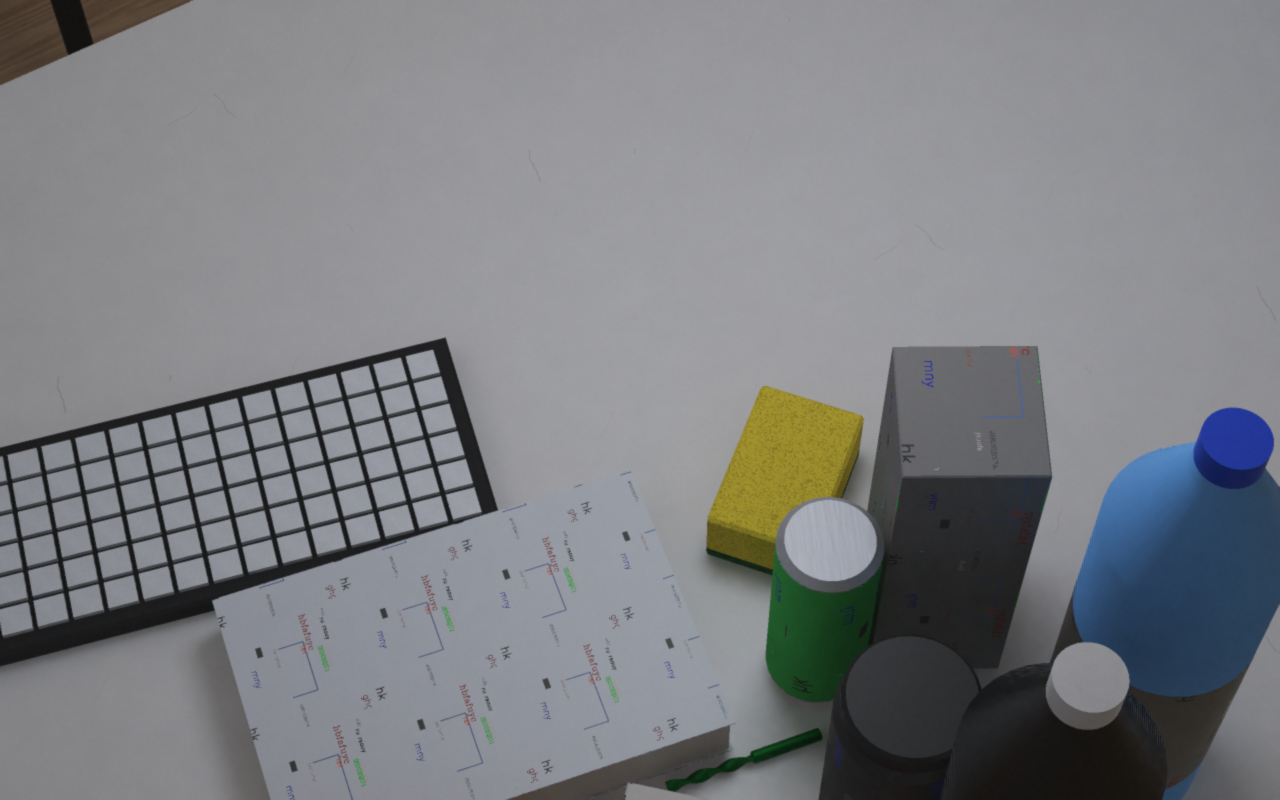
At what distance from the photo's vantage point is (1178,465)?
99.6 cm

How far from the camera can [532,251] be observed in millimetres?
1402

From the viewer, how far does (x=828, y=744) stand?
1129mm

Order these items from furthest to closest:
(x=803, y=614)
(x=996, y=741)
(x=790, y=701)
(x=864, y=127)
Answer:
(x=864, y=127) → (x=790, y=701) → (x=803, y=614) → (x=996, y=741)

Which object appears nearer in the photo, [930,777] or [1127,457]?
[930,777]

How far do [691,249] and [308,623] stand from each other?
0.337 metres

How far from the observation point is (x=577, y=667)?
121.8 centimetres

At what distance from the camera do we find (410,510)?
129.2 cm

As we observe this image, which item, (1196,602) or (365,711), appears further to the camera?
(365,711)

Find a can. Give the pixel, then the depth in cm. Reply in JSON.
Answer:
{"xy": [821, 595], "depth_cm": 113.7}

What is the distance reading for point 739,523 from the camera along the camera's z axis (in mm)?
1257

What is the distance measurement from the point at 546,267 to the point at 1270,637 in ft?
1.524

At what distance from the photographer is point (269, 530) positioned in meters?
1.286

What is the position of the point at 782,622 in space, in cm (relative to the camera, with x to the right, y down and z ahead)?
(7.2, 11.2, 118.4)

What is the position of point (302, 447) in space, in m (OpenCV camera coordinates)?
(-0.188, 0.026, 1.310)

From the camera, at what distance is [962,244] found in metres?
1.403

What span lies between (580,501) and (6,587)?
12.30 inches

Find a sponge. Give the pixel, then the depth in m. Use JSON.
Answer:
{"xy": [779, 473], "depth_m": 1.273}

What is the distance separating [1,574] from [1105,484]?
609mm
